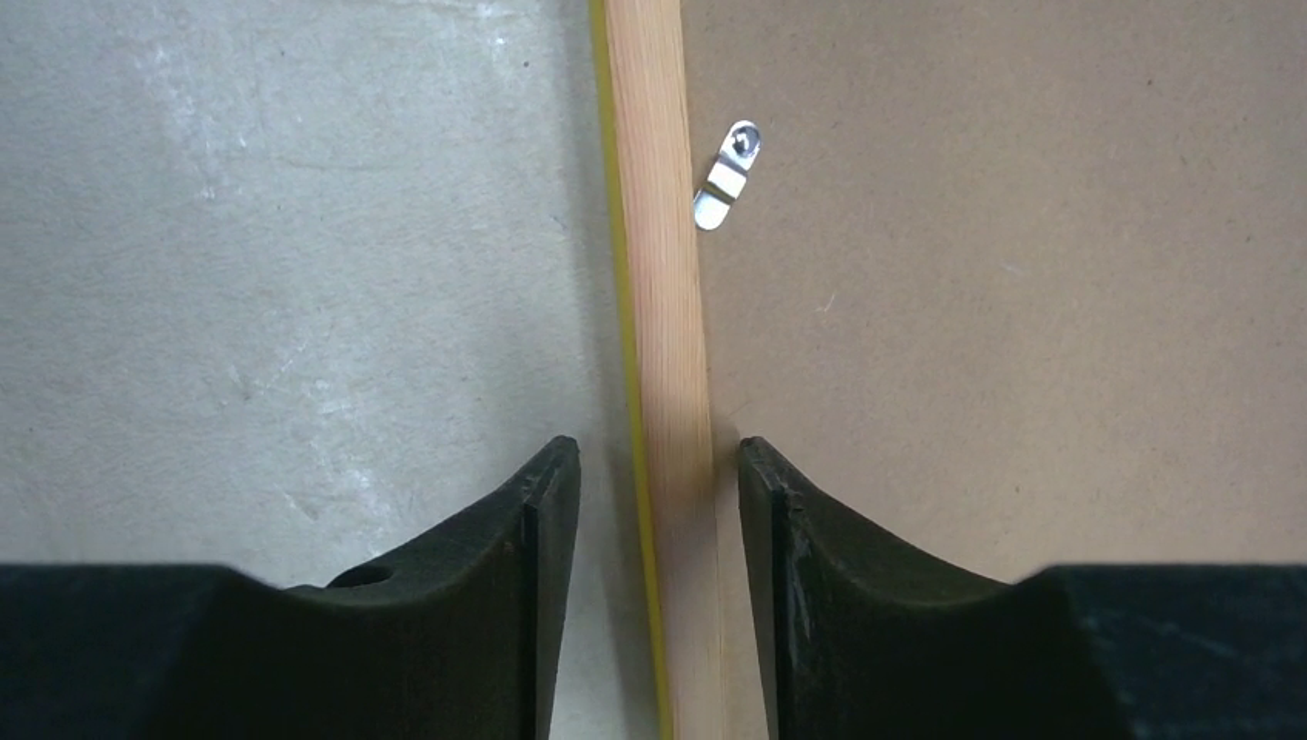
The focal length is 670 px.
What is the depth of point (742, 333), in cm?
15.2
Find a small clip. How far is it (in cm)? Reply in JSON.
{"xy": [742, 142], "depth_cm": 14.6}
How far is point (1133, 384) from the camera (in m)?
0.18
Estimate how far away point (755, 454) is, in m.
0.13
